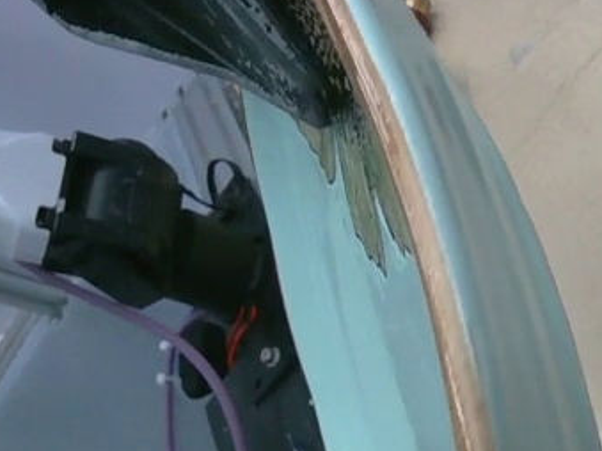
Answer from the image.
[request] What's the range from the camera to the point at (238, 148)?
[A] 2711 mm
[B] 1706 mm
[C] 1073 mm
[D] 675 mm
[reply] D
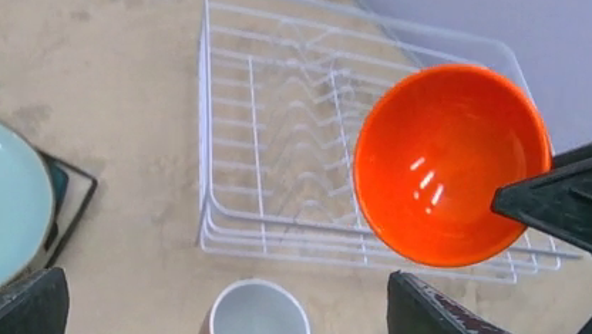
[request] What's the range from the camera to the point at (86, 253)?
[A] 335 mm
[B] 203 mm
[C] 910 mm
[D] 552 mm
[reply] D
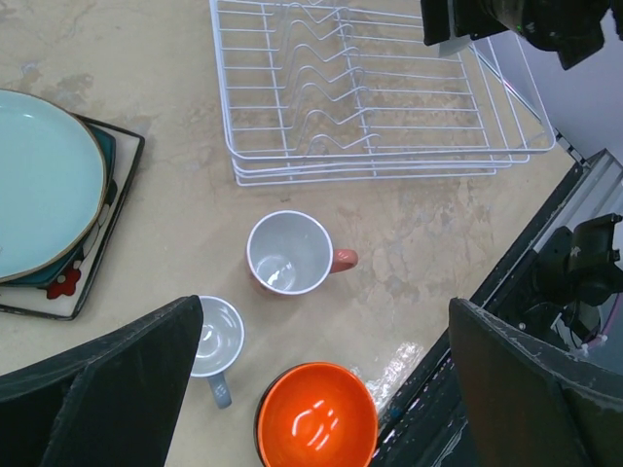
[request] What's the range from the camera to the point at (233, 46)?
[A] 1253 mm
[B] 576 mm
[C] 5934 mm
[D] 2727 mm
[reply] B
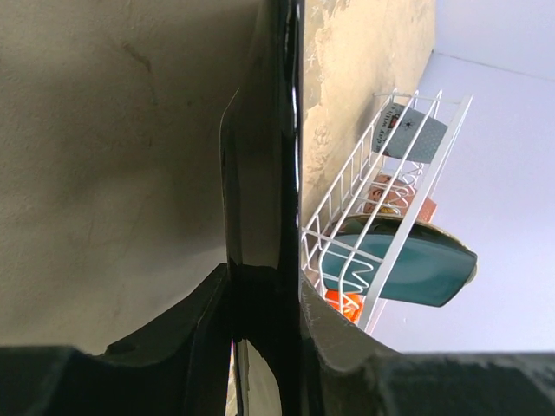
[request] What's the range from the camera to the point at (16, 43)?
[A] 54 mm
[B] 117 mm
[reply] B
